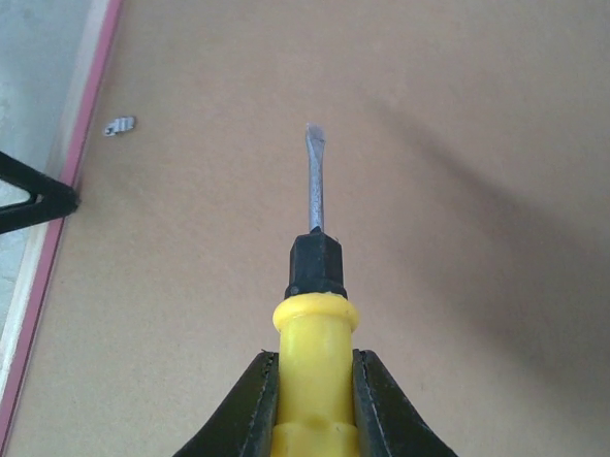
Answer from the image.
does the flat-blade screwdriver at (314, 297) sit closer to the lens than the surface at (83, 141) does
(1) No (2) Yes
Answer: 2
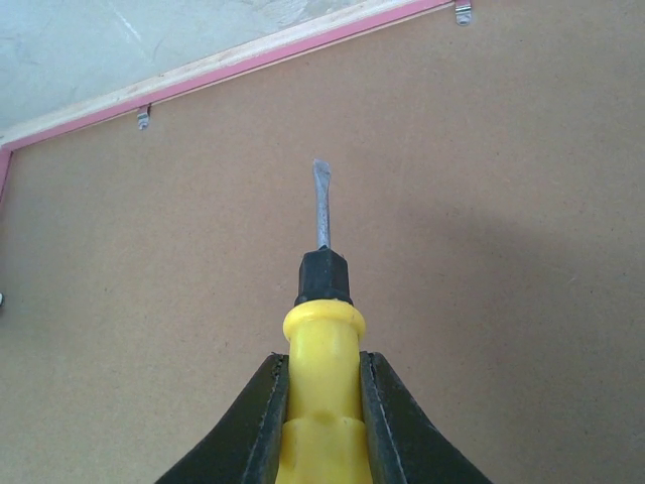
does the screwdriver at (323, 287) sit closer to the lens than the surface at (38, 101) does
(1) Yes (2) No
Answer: 1
